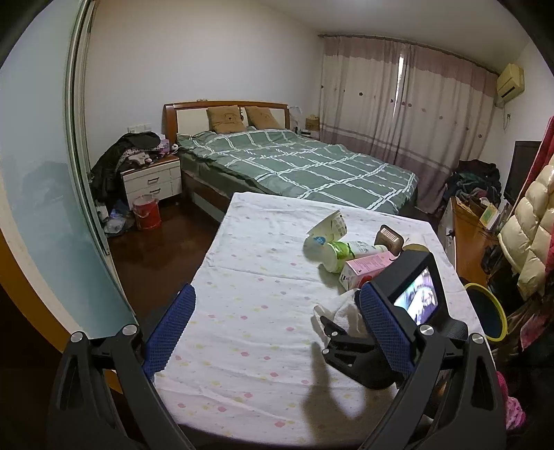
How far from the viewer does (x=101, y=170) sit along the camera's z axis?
139.4 cm

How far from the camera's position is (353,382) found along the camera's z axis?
22.0 centimetres

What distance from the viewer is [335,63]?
2.694 metres

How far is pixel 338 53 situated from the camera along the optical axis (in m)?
2.565

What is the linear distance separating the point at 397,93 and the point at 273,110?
1.927m

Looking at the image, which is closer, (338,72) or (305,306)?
(305,306)

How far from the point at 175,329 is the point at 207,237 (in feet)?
5.454

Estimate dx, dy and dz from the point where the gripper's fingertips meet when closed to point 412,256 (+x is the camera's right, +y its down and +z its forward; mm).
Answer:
(125, -9, 32)

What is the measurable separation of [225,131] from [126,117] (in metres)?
1.126

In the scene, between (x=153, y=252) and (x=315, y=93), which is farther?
(x=315, y=93)

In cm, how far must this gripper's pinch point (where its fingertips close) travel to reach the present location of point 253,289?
24.0

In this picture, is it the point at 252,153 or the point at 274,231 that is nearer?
the point at 274,231

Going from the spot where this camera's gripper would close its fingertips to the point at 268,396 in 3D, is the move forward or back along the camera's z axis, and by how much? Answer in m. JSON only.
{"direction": "forward", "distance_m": 0.073}

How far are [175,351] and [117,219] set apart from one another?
181.4cm

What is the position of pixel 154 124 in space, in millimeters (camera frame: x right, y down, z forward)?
(-1268, -1098, 1794)

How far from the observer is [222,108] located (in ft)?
7.102

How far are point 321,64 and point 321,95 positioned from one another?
65.0 cm

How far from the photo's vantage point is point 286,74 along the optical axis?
2671 millimetres

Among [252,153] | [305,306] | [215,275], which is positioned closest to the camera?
[305,306]

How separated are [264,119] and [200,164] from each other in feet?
4.509

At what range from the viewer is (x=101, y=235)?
1.235 meters

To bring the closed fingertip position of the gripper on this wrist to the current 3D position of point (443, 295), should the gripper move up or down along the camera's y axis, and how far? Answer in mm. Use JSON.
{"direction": "down", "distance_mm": 30}

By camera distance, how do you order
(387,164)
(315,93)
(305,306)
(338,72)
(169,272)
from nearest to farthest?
1. (305,306)
2. (169,272)
3. (387,164)
4. (338,72)
5. (315,93)

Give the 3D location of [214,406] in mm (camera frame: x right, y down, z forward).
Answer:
(-73, 216, 183)

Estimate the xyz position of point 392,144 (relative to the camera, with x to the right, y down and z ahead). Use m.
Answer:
(1.766, -1.260, 2.684)

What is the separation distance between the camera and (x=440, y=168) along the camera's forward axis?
89.11 inches

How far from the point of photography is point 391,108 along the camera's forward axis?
246.7cm
